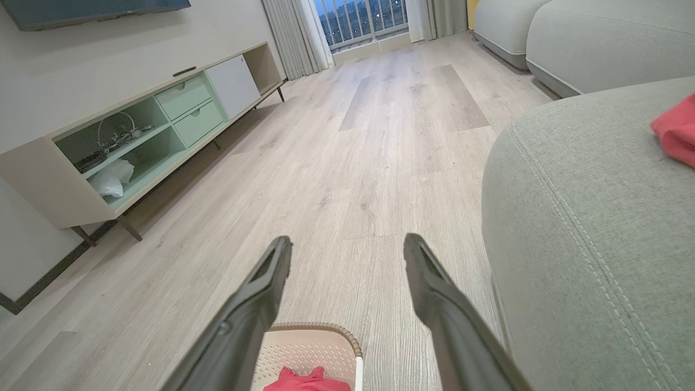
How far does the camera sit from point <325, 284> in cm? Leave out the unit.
72.6
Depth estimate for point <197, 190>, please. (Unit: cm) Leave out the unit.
150.0
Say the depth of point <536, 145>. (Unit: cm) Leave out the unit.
35.0
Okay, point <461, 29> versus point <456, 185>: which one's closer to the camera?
point <456, 185>
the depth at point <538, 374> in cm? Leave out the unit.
24.7
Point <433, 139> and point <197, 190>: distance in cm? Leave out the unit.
122.3
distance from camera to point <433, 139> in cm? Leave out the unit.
122.4
